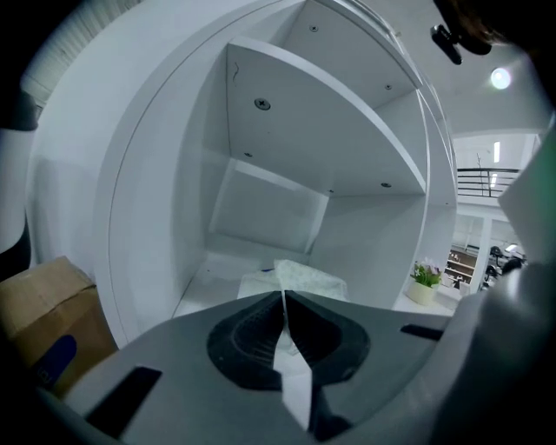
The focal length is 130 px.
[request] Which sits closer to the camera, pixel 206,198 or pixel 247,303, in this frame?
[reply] pixel 247,303
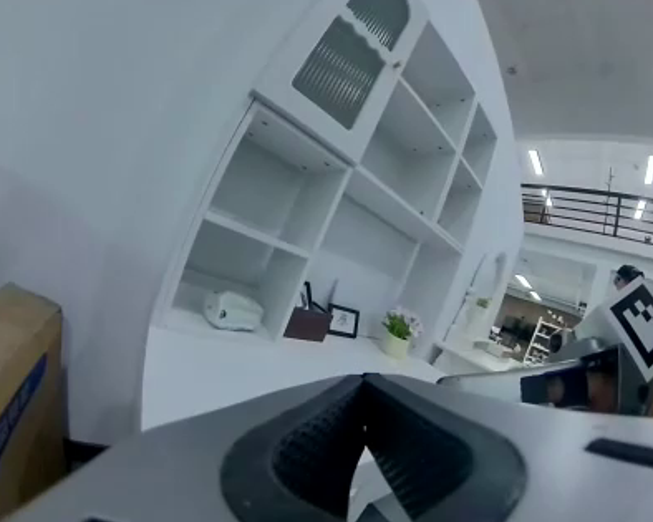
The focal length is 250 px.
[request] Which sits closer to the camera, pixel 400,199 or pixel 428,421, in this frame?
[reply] pixel 428,421
